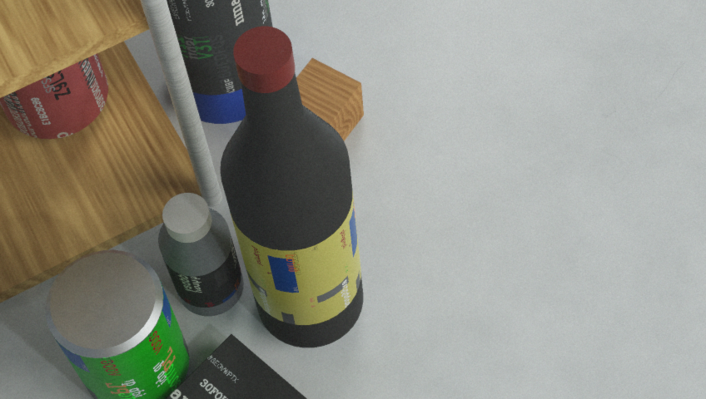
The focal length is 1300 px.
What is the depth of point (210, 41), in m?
0.904
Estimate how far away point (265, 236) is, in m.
0.760
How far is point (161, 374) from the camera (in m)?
0.848
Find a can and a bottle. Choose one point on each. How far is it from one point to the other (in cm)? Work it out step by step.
Can: pixel (117, 327), depth ≈ 79.7 cm
Bottle: pixel (291, 201), depth ≈ 73.1 cm
Difference in the image plane ≈ 13.5 cm
Depth difference = 79.7 − 73.1 = 6.6 cm
Straight-line distance = √(difference in the image plane² + depth difference²) = √(13.5² + 6.6²) = 15.0 cm
